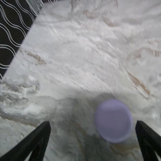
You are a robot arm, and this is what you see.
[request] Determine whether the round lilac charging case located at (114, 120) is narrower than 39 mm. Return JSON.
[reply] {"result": false}
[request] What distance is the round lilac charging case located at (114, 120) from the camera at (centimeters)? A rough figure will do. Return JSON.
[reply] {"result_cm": 12}
